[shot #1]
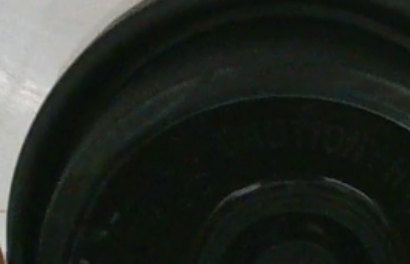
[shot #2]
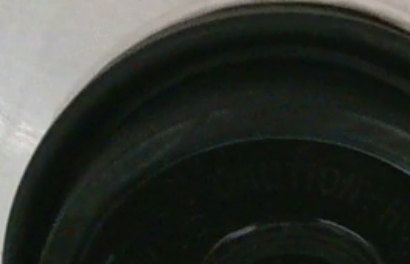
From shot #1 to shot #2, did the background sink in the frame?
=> yes
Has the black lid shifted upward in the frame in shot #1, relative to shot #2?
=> yes
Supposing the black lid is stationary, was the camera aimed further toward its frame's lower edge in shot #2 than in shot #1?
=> no
